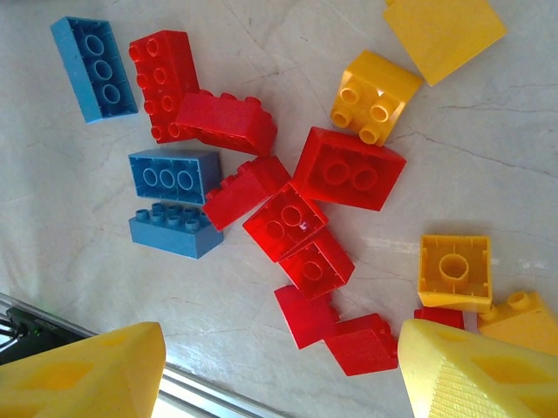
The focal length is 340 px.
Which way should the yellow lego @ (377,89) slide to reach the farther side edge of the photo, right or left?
left
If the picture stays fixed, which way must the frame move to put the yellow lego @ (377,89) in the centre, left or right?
right
